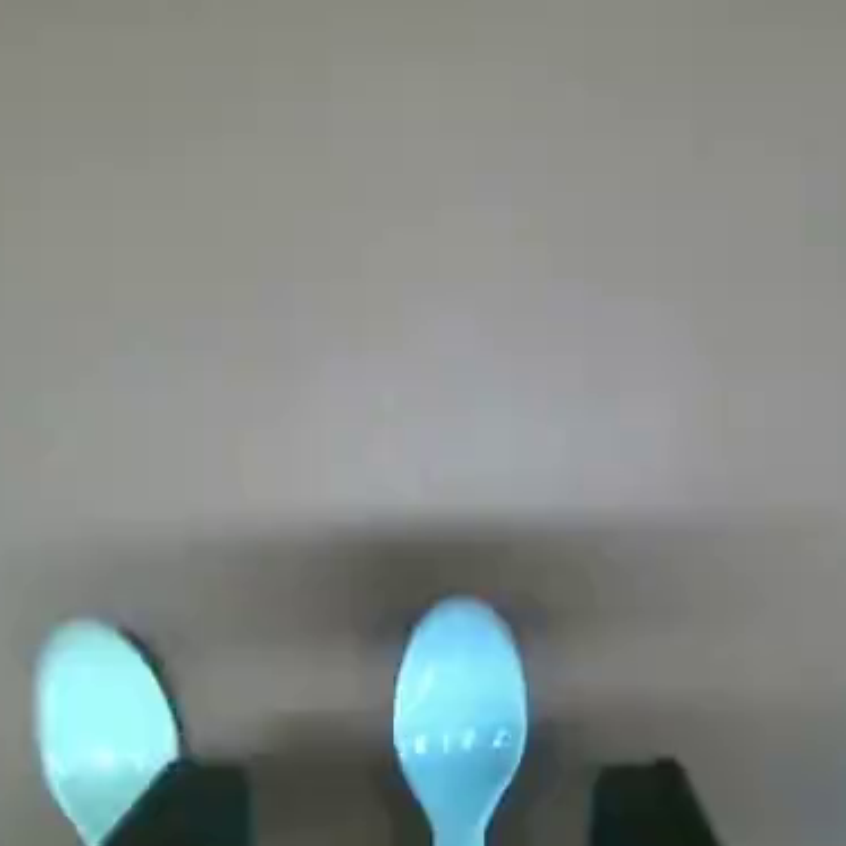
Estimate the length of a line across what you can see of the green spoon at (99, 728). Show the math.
True size ≈ 3.5 cm
Opposite edges: (40, 751), (173, 701)
Size in the image = √((173 - 40)² + (751 - 701)²) = 142 px
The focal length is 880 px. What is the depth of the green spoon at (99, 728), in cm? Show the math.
Distance from the camera = focal length × true size / size in the image = 880 × 3.5 / 142 = 21.7 cm
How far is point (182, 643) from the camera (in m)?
0.218
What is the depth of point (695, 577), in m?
0.220
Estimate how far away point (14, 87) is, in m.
0.217
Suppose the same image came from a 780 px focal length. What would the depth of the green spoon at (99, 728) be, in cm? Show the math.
Distance from the camera = focal length × true size / size in the image = 780 × 3.5 / 142 = 19.2 cm
